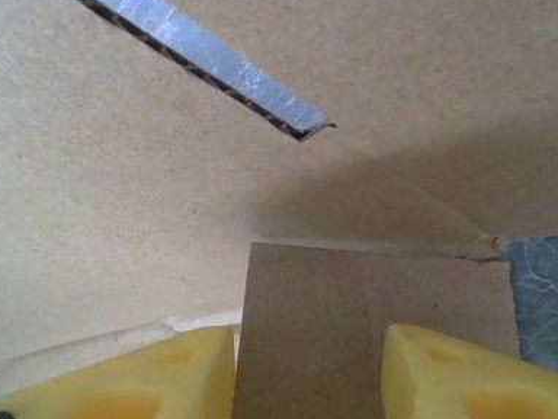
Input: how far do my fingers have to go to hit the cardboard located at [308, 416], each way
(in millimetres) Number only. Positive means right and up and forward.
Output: (0, -2, -10)
